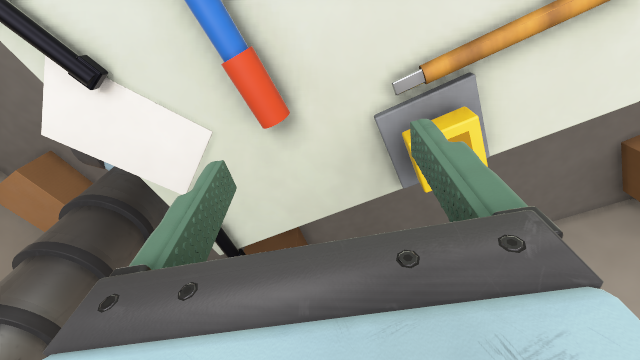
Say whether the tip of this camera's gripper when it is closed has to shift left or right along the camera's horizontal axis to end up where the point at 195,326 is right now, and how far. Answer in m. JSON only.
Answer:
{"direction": "left", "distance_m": 0.024}

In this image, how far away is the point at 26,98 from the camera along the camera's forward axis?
1.02 metres

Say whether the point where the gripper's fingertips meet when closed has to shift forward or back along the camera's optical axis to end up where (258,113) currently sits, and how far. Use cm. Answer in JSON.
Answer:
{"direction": "forward", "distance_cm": 7.3}

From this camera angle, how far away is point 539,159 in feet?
3.73

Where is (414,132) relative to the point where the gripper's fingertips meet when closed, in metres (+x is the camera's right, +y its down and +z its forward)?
(0.047, -0.010, -0.019)

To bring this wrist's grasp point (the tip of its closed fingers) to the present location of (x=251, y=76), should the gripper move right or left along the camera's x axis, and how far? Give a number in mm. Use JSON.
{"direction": "left", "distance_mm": 50}

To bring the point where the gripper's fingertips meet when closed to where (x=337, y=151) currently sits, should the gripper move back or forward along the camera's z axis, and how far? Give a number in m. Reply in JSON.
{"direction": "forward", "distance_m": 0.121}

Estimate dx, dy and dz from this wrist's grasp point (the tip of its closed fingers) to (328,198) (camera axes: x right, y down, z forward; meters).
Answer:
(0.011, 0.033, 0.154)

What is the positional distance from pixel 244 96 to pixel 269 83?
0.073ft

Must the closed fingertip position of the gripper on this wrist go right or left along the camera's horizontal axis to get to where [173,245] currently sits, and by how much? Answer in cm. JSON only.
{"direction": "left", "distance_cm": 5.2}

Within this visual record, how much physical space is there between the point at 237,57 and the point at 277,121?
2.16 inches

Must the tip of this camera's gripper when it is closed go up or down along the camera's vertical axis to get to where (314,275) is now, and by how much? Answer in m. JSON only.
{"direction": "down", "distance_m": 0.033}

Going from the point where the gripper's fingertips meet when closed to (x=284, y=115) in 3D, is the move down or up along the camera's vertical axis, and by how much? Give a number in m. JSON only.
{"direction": "up", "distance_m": 0.041}

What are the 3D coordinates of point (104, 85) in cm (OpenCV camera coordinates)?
(-18.6, -8.1, 23.8)

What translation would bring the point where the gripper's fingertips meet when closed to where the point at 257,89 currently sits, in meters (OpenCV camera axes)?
(-0.047, -0.057, 0.061)

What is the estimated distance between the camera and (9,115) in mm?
1058

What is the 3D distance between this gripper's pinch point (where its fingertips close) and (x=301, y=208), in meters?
0.17

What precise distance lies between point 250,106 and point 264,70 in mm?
30

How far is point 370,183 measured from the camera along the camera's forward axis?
0.29m

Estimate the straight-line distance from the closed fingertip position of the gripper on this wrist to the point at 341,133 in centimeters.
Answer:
11.7
